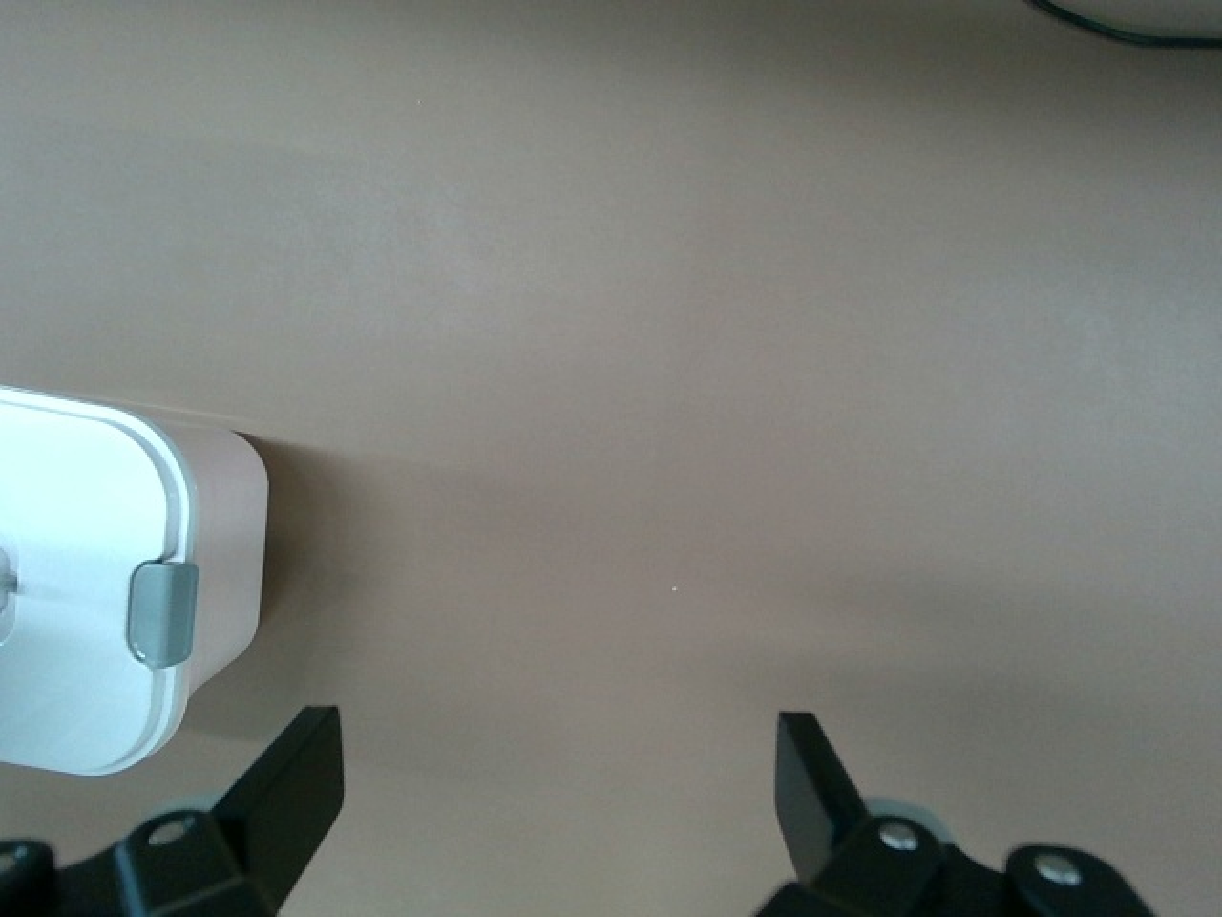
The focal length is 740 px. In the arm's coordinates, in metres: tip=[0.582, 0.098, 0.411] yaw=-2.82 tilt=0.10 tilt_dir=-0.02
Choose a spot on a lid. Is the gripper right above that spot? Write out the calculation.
Lid: at (96, 486)
Where the gripper would land: (649, 495)
Offset right in the image ~ -0.333 m
Offset up in the image ~ 0.027 m
Image right, in the arm's axes = (cos(yaw), sin(yaw)) = (cos(-2.82), sin(-2.82)) = (-0.949, -0.316)
Image up, in the arm's axes = (-sin(yaw), cos(yaw)) = (0.316, -0.949)
Move = offset right * image right + offset up * image up = -0.333 * (-0.949, -0.316) + 0.027 * (0.316, -0.949) = (0.325, 0.080) m
Goal = tip + move = (0.582, 0.098) + (0.325, 0.080) = (0.907, 0.178) m
Length of the move = sqrt(0.325**2 + 0.080**2) = 0.335 m
Lined up (within 0.02 m)? 0.335 >= 0.02, so no
